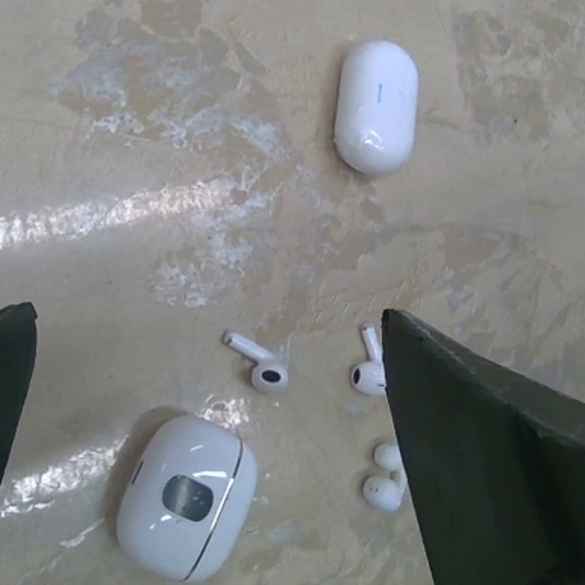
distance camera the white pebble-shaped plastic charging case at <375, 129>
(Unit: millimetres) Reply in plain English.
268 mm or so.
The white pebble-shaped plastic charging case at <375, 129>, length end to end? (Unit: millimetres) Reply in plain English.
That's around 63 mm.
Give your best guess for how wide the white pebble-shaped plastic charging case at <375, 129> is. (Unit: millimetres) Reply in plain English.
Close to 38 mm.
